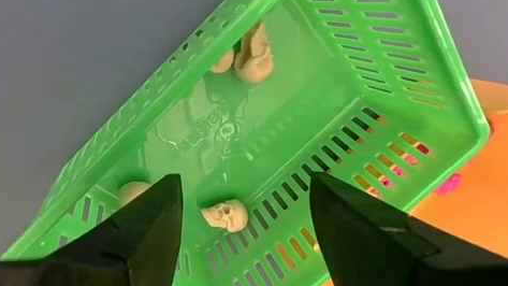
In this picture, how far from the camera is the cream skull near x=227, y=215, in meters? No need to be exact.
0.17 meters.
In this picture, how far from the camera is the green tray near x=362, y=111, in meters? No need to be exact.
0.18 meters.
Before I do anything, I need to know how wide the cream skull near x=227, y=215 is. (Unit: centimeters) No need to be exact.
2 centimeters.
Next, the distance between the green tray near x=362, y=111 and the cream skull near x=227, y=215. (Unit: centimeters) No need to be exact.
9 centimeters.
